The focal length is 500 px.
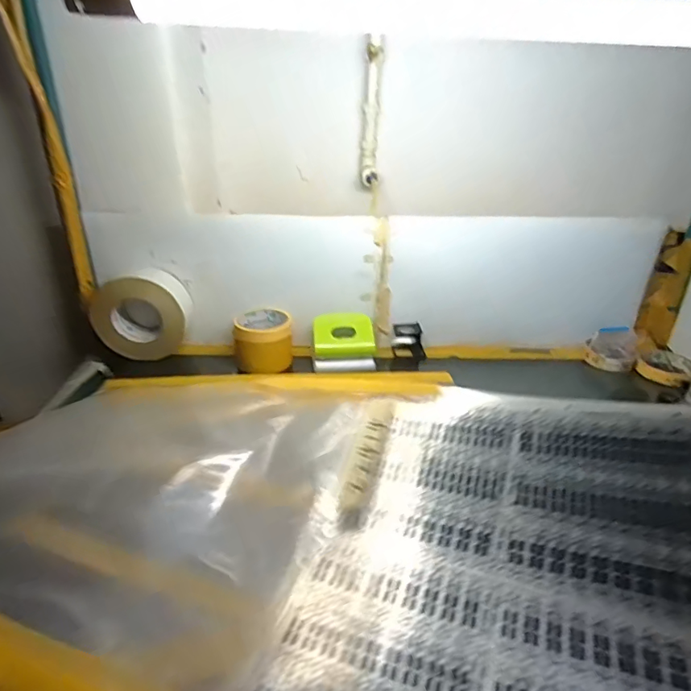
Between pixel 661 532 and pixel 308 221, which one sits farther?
pixel 308 221

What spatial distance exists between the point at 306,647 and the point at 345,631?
2.7 centimetres

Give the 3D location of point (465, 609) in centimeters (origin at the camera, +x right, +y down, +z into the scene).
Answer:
(8.0, 17.6, 33.1)

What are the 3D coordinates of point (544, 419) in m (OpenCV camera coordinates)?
(0.169, 0.063, 0.423)

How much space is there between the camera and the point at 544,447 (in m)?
0.408

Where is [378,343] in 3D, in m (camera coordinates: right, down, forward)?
(0.059, -0.004, 0.874)

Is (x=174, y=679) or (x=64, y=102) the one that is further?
(x=64, y=102)

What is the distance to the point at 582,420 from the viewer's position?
1.337 feet

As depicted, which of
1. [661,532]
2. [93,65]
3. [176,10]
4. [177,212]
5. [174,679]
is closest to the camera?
[174,679]

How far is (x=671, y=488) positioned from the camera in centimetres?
35.8

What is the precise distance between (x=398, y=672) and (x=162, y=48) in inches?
30.59

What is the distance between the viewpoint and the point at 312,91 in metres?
0.864

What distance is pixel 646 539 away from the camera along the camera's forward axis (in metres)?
0.344

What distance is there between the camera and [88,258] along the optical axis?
78.0 centimetres

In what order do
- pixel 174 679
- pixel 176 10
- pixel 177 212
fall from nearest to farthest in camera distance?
1. pixel 174 679
2. pixel 176 10
3. pixel 177 212

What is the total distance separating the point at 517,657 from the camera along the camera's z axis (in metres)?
0.301

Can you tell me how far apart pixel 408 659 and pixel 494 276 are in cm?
70.9

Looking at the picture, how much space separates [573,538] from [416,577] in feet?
0.386

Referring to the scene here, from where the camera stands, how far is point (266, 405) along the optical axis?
20.36 inches

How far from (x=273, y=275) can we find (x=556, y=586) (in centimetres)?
63.4

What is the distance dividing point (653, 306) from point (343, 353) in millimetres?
569

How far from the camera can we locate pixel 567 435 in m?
0.406
